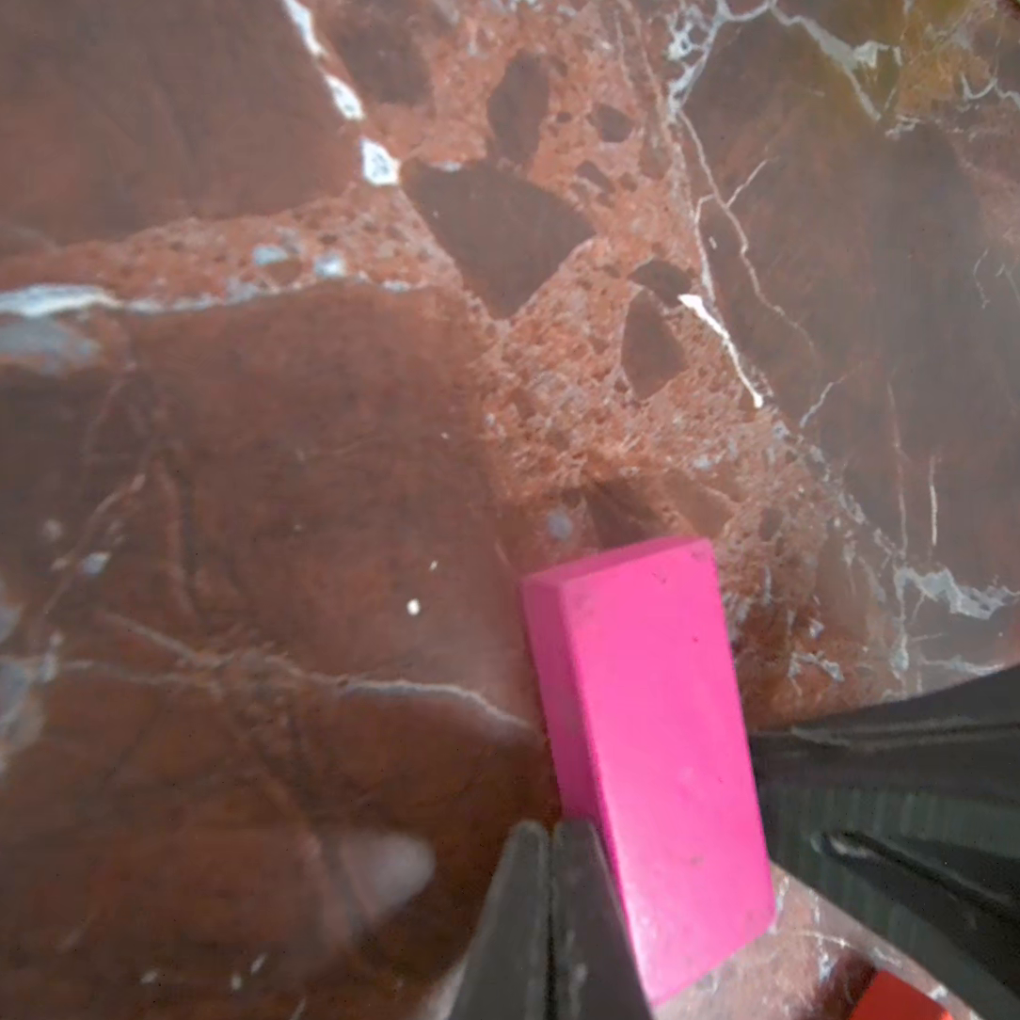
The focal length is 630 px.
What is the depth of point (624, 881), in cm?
9.0
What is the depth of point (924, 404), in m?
0.155
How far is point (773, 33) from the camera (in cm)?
13.8
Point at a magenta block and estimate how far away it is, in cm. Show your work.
Location: (623, 612)
Edge pixels: (612, 551), (696, 979)
Apparent span = √((696 − 612)² + (979 − 551)²) = 436 px
Physical span ≈ 6.2 cm
Distance = focal length × physical span ÷ apparent span = 630 × 6.2 ÷ 436 = 9.0 cm
